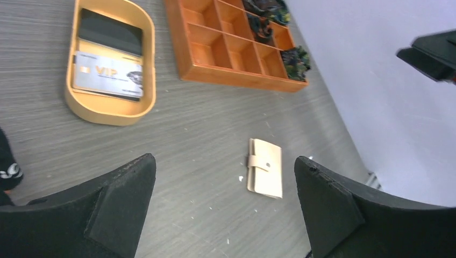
The forward offset of the tray @ (222, 57) from the gripper's fingertips along the gripper's pointing direction is 32 cm.
The lateral correction needed for the card holder @ (265, 158) is to the right.
Only counting the approach direction, the grey-white credit card is forward of the fingertip plane by 18 cm.
The lateral shift required before the jaws line up with the grey-white credit card is 16 cm to the left.
